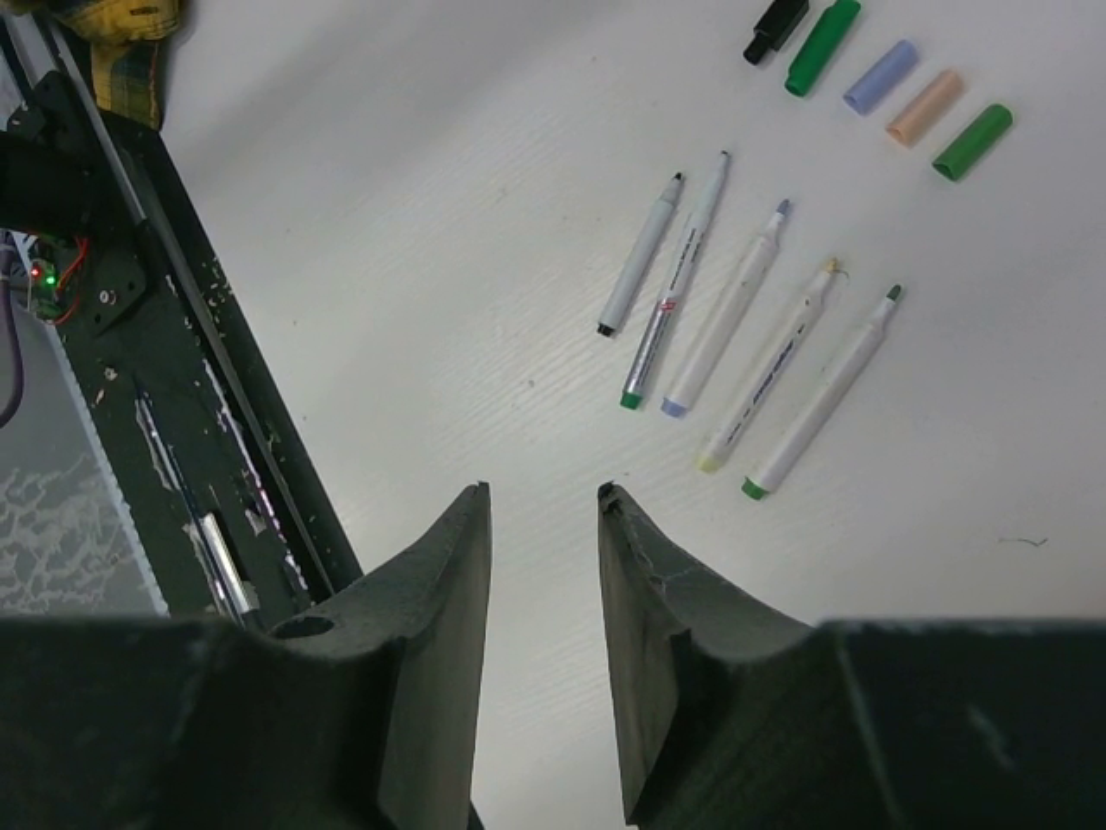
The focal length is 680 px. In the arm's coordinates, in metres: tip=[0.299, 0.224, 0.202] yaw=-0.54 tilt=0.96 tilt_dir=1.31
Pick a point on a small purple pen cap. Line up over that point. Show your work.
Small purple pen cap: at (896, 64)
Going straight down, the gripper lands at: (690, 458)
Offset right in the image ≈ 0.091 m
Offset up in the image ≈ 0.171 m
Image right, in the arm's axes = (cos(yaw), sin(yaw)) = (cos(-0.54), sin(-0.54)) = (0.858, -0.514)
Image up, in the arm's axes = (-sin(yaw), cos(yaw)) = (0.514, 0.858)
Move = offset right * image right + offset up * image up = 0.091 * (0.858, -0.514) + 0.171 * (0.514, 0.858) = (0.166, 0.100) m
Target = tip + move = (0.299, 0.224) + (0.166, 0.100) = (0.465, 0.324) m
Distance to move = sqrt(0.166^2 + 0.100^2) = 0.194 m
Lined up before moving (within 0.02 m)? 0.194 >= 0.02, so no
